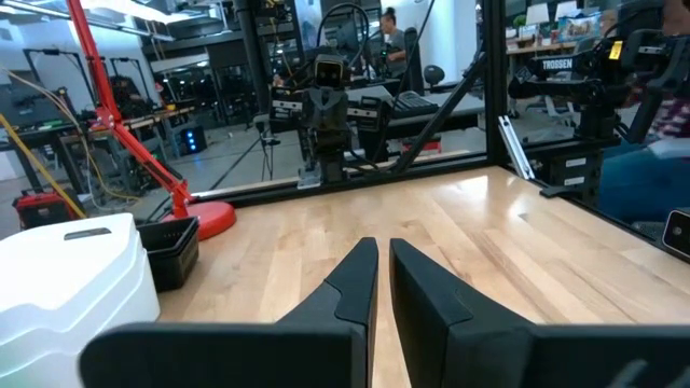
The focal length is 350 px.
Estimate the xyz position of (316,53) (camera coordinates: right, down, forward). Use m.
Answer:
(-0.056, -0.255, 0.618)

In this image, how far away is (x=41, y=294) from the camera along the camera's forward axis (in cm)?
29.8

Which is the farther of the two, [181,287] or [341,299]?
[181,287]

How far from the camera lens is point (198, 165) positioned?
4.435 m

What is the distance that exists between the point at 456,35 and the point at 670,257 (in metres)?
4.648

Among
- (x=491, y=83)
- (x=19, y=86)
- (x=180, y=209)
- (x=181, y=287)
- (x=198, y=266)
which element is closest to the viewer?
(x=181, y=287)

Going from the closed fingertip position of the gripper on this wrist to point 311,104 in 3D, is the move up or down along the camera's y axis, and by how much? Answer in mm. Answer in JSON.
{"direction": "up", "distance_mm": 168}

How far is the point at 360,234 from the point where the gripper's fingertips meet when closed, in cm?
44.5

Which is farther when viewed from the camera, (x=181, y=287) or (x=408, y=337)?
(x=181, y=287)

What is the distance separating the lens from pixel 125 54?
422.3 centimetres

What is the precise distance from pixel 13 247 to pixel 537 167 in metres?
0.914

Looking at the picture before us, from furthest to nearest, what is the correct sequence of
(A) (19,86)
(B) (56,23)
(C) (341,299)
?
(B) (56,23)
(A) (19,86)
(C) (341,299)

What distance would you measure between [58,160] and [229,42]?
7.920 feet

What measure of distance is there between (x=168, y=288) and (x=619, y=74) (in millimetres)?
931

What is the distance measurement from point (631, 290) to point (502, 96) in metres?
0.490

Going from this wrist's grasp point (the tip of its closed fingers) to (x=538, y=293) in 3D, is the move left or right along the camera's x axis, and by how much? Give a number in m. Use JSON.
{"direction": "right", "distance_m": 0.189}

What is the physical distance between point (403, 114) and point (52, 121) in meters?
3.884

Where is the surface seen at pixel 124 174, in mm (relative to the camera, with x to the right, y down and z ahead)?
(-2488, -259, 3859)

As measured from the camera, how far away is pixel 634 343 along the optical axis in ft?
0.114

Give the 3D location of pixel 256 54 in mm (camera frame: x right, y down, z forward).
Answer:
(-291, -452, 1101)

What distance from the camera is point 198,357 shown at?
0.117 ft

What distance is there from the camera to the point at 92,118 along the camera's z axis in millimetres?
3690

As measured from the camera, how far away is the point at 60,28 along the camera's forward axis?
3688 millimetres

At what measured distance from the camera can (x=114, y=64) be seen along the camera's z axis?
4.145 m

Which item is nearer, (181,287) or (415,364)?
(415,364)

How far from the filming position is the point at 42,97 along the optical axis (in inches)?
131.80

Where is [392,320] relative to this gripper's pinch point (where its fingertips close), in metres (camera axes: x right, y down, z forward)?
(0.036, 0.108, 0.249)
